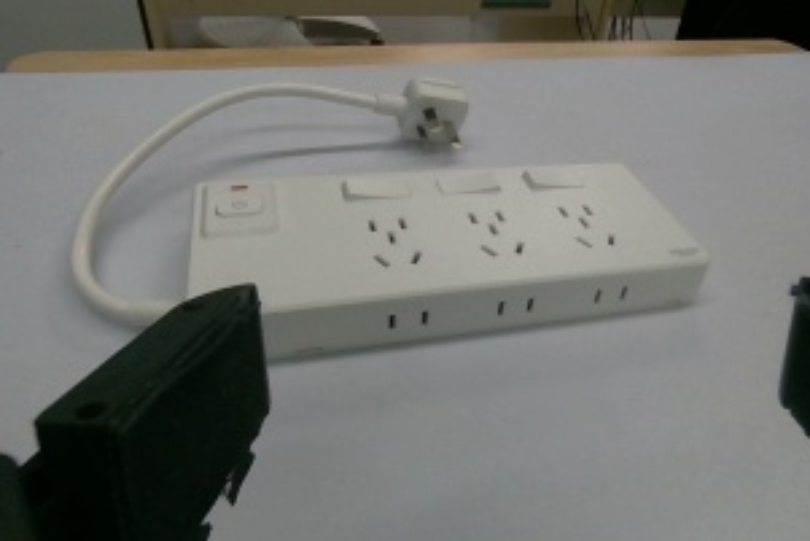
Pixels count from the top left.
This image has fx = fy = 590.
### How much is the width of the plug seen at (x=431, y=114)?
3.7 cm

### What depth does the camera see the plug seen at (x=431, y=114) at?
33.0 cm

